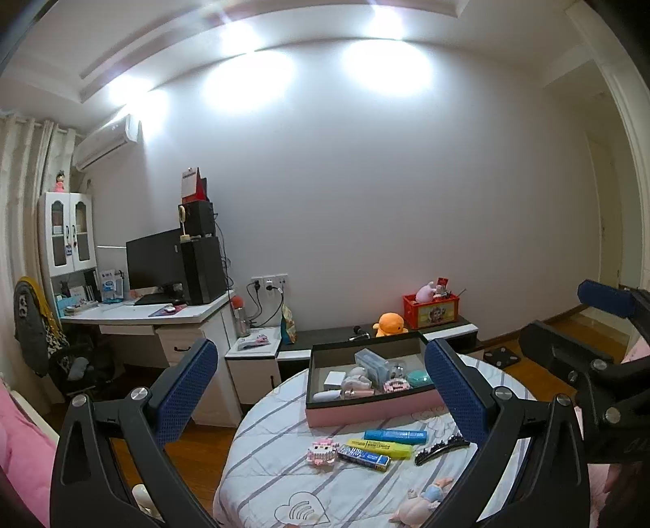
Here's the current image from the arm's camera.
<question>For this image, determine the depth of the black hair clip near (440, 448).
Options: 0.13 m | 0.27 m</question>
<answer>0.27 m</answer>
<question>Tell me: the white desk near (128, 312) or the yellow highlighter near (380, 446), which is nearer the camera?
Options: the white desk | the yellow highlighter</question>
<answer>the yellow highlighter</answer>
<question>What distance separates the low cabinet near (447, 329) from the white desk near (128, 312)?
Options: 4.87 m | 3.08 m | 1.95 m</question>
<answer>1.95 m</answer>
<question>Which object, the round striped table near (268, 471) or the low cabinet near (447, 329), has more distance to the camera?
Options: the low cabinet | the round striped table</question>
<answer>the low cabinet</answer>
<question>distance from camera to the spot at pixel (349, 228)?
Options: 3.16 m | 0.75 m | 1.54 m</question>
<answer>1.54 m</answer>
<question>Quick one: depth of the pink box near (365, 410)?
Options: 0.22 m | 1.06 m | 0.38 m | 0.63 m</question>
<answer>0.38 m</answer>
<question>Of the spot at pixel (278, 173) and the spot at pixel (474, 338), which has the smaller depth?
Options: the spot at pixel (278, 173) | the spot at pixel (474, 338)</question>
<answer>the spot at pixel (474, 338)</answer>
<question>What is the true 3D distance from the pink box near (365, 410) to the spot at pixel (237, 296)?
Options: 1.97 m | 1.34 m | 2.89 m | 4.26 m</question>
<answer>1.34 m</answer>
